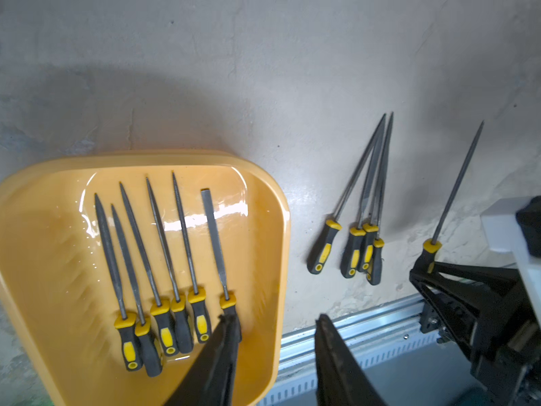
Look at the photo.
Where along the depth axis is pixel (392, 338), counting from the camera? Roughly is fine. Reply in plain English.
Judging by eye, pixel (392, 338) is 375 mm from the camera.

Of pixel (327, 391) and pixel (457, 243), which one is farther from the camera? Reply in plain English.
Given pixel (457, 243) and pixel (327, 391), the farther one from the lens is pixel (457, 243).

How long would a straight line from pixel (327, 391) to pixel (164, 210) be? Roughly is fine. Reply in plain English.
The segment joining pixel (327, 391) and pixel (164, 210) has a length of 172 mm.

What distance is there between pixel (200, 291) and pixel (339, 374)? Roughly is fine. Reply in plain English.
In the real scene, pixel (200, 291) and pixel (339, 374) are separated by 191 mm, point to point.

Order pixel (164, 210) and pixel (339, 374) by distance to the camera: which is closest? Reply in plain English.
Measured from the camera, the closer of pixel (164, 210) and pixel (339, 374) is pixel (339, 374).

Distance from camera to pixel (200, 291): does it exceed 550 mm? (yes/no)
No

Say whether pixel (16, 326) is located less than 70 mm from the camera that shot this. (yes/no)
No

